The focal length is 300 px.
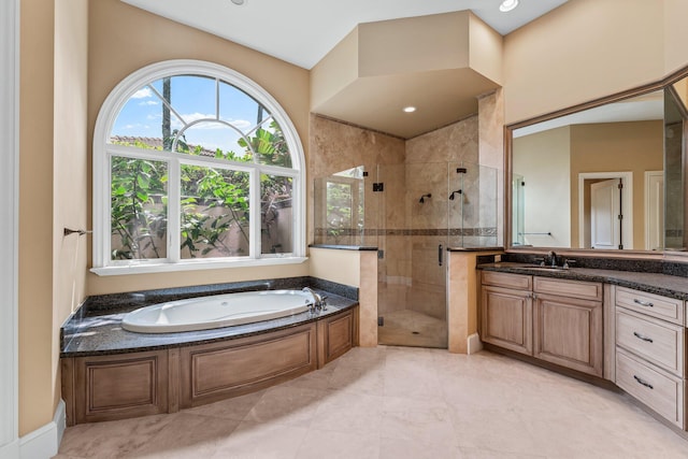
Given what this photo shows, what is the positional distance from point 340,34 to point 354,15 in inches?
12.3

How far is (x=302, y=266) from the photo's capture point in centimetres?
362

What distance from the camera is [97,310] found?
8.00 ft

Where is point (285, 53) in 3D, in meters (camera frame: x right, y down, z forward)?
(-0.66, -1.99, 3.33)

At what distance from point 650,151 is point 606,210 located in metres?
0.52

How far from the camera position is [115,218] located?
261cm

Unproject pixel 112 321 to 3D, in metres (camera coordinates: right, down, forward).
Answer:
(-1.73, 0.69, 2.21)

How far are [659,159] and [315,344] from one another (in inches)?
121

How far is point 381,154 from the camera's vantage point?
14.3ft

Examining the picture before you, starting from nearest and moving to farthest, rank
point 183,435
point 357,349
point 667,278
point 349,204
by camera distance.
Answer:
point 183,435 < point 667,278 < point 357,349 < point 349,204

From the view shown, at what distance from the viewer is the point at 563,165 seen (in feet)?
8.98

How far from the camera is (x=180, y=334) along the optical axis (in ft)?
6.50

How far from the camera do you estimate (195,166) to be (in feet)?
9.89

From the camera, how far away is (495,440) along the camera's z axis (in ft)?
5.32

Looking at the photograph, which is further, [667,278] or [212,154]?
[212,154]

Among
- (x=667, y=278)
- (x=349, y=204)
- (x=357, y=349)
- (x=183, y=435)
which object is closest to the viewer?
(x=183, y=435)

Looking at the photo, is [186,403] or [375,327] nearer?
[186,403]

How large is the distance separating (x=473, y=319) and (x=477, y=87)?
7.66ft

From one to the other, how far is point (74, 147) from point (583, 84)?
3.99 meters

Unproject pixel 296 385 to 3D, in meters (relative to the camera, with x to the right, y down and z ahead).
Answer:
(-0.36, 1.16, 2.19)

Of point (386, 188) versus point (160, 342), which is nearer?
point (160, 342)

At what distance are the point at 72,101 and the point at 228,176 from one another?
141 cm

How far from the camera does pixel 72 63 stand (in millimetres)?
1932
